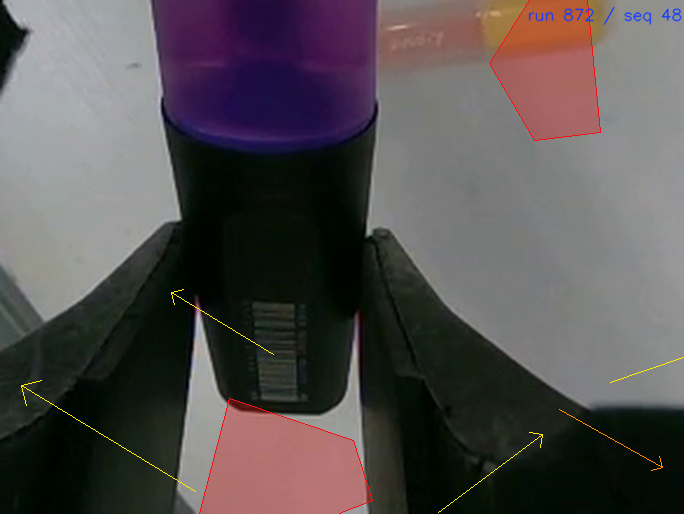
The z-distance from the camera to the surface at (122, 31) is 37 cm.
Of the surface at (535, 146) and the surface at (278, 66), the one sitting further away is the surface at (535, 146).
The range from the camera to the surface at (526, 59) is 36 cm.
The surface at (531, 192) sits 38 cm from the camera.
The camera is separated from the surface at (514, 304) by 40 cm.
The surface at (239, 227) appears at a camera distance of 12 cm.
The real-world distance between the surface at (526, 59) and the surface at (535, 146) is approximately 4 cm.
